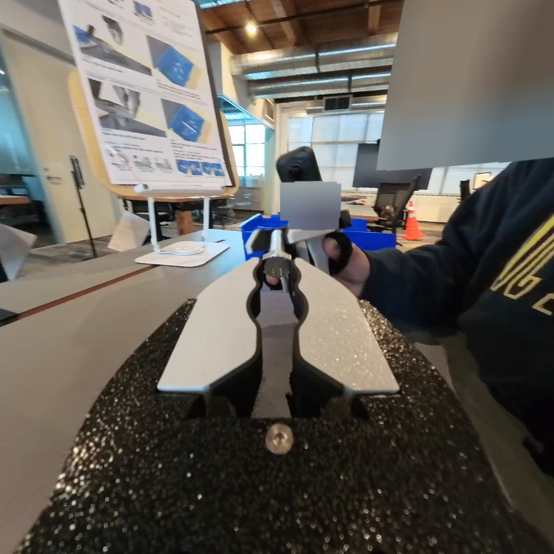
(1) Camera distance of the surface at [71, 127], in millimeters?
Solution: around 3180 mm
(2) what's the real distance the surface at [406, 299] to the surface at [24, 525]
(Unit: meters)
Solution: around 0.376 m
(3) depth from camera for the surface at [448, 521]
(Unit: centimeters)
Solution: around 4.0 cm
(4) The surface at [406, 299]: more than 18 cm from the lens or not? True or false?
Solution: true
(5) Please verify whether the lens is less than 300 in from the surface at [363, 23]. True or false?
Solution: true
